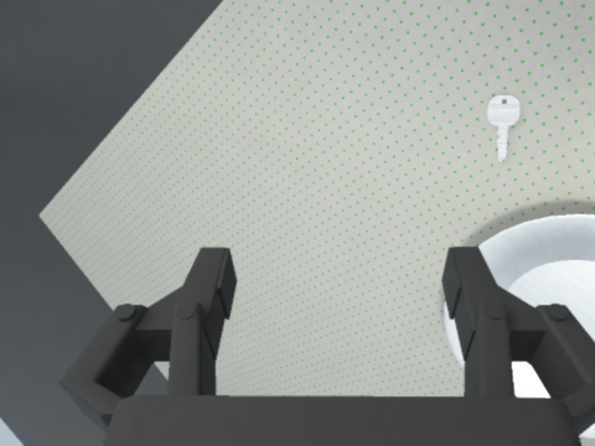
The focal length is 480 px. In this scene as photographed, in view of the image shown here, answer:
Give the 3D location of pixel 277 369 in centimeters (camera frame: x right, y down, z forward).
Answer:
(-2.6, 19.3, 62.8)

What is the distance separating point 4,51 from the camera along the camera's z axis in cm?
202.6

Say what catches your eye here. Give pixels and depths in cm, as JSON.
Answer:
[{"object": "key", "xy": [503, 118], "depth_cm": 36.4}]

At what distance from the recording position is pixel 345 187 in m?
0.463

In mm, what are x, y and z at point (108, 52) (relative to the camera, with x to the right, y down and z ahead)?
(-676, -612, 1759)

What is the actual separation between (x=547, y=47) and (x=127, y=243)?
0.551 m

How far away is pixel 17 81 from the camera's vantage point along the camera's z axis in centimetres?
206.5

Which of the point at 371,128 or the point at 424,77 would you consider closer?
the point at 424,77

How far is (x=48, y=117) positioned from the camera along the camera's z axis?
206.8cm

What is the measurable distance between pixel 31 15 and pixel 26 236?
1168 mm

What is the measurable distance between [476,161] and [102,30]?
1698mm

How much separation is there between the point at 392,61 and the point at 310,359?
0.368 metres

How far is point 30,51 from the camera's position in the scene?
195.2 cm

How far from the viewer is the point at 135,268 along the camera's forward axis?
680mm

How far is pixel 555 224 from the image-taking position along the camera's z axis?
364mm

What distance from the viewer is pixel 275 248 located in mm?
540

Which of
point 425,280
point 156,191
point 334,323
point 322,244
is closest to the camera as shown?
point 425,280

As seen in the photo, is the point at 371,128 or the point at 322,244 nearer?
the point at 371,128
